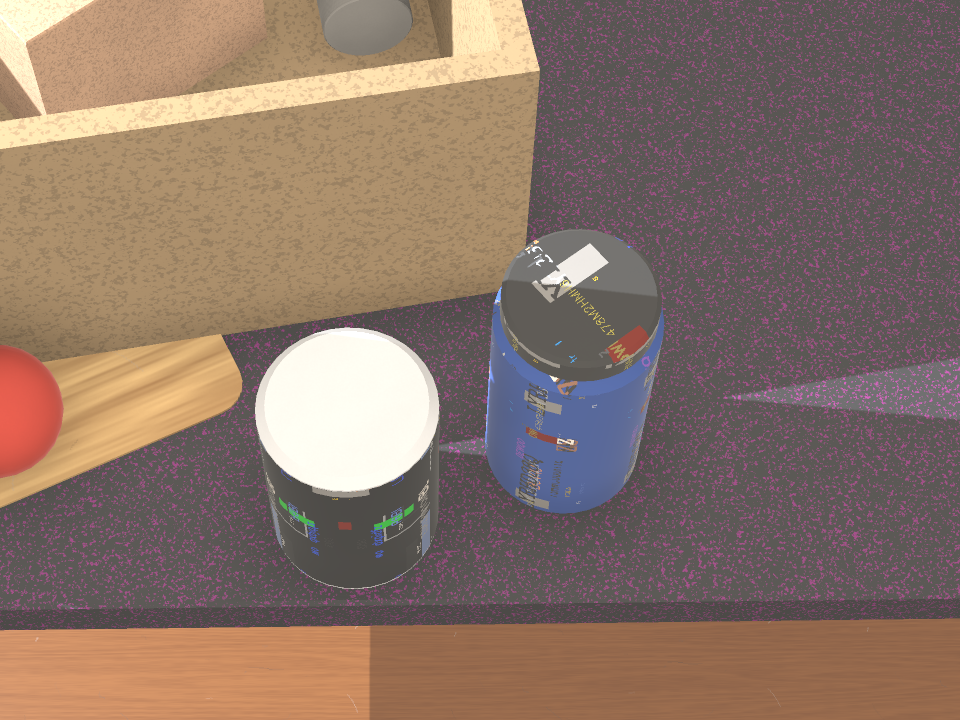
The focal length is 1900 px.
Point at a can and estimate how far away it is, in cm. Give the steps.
Location: (350, 455)
Endpoints: (262, 458), (438, 458)
Size in pixels = 438 − 262 = 176 px
Actual size ≈ 7.2 cm
Distance from the camera = focal length × actual size / size in pixels = 1900 × 7.2 / 176 = 77.7 cm
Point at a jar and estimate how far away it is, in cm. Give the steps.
Location: (571, 369)
Endpoints: (490, 353), (651, 388)
Size in pixels = √((651 − 490)² + (388 − 353)²) = 165 px
Actual size ≈ 6.8 cm
Distance from the camera = focal length × actual size / size in pixels = 1900 × 6.8 / 165 = 78.3 cm
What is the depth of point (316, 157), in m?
0.790
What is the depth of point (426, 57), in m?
0.979
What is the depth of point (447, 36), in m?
0.939
